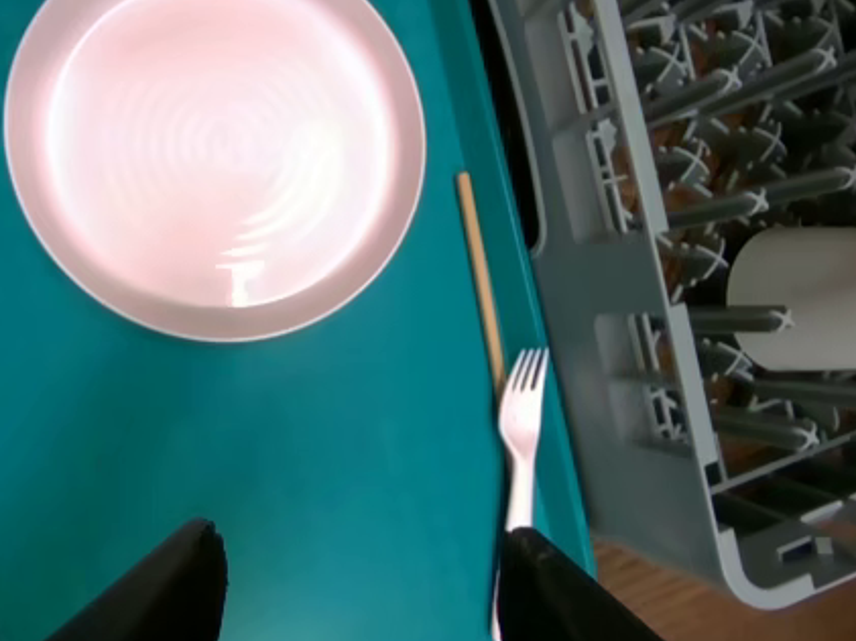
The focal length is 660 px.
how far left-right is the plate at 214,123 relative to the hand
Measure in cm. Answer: Left by 7.0 centimeters.
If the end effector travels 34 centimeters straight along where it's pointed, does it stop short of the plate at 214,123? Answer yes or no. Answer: No.
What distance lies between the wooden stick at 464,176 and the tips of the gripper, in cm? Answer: 27.2 centimeters.
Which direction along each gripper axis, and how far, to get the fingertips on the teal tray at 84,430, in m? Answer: Left by 0.128 meters / down by 0.108 meters / forward by 0.179 meters.
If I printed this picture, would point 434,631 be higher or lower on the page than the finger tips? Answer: Lower.
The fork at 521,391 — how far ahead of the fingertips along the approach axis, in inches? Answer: 8.5 inches.
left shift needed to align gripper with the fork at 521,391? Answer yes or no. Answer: No.
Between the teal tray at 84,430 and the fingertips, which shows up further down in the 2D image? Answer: The fingertips.
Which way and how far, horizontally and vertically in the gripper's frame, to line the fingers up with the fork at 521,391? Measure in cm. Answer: Right by 8.1 centimeters / down by 10.9 centimeters.
